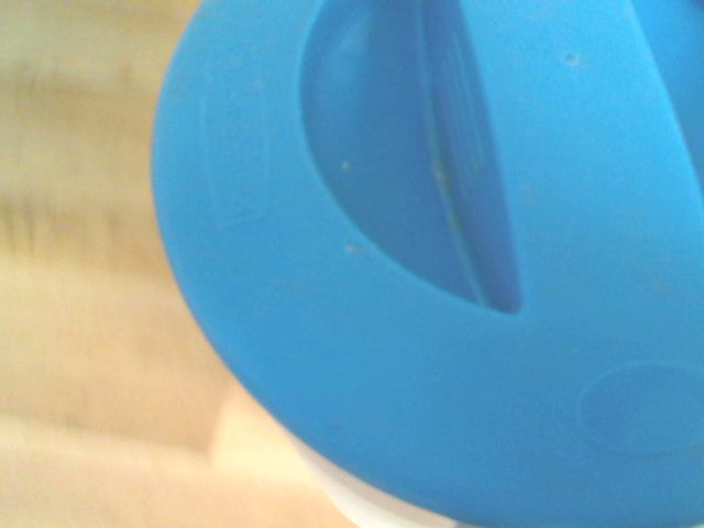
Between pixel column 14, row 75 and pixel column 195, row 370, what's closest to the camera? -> Pixel column 195, row 370.
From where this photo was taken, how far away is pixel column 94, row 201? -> 17.2 inches.
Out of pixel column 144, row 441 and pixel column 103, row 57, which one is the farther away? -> Pixel column 103, row 57.
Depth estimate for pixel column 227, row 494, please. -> 14.5 inches.
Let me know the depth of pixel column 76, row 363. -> 15.5 inches.
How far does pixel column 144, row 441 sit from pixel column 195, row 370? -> 1.9 inches.
